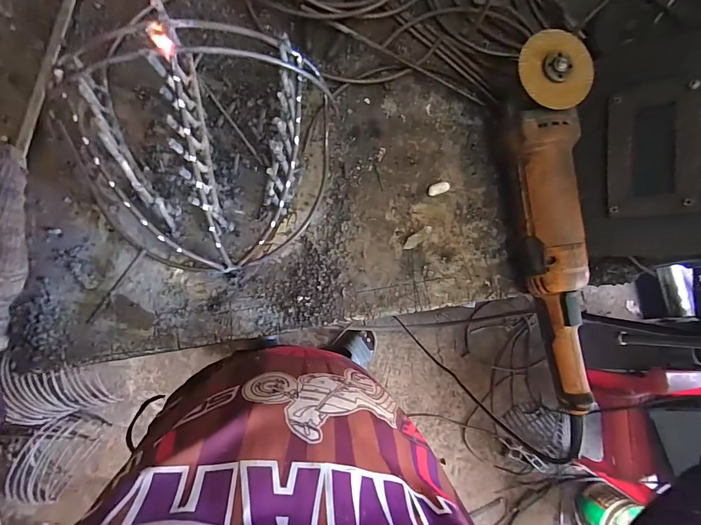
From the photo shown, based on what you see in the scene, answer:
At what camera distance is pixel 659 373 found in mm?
1078

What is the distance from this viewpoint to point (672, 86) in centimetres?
37.8

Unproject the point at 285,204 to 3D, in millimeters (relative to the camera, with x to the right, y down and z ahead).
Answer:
(-67, -60, 419)

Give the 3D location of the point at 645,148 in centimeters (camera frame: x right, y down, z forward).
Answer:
(30.6, -11.7, 39.1)

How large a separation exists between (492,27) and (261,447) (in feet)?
1.63

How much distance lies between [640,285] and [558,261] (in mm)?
1501

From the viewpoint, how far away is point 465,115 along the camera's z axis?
45.3cm

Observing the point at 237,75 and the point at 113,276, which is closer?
the point at 113,276

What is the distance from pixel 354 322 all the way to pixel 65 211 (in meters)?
0.95

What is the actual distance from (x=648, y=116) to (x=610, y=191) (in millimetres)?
80

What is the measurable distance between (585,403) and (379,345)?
93.5 centimetres

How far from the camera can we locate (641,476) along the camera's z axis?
3.683 ft

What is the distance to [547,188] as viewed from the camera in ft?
1.25

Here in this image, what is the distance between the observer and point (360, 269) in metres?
0.42

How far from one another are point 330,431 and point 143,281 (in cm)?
24.5

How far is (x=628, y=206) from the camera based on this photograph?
39.4cm

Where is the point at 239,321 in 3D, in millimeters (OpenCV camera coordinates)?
(-112, 61, 396)

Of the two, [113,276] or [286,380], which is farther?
[113,276]

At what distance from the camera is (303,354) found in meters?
0.36

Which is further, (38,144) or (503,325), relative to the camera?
(503,325)

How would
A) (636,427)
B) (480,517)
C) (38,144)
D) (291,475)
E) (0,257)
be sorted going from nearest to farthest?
1. (291,475)
2. (0,257)
3. (38,144)
4. (636,427)
5. (480,517)

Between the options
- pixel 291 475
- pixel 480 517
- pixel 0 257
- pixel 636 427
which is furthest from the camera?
pixel 480 517

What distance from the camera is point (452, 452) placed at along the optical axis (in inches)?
49.98
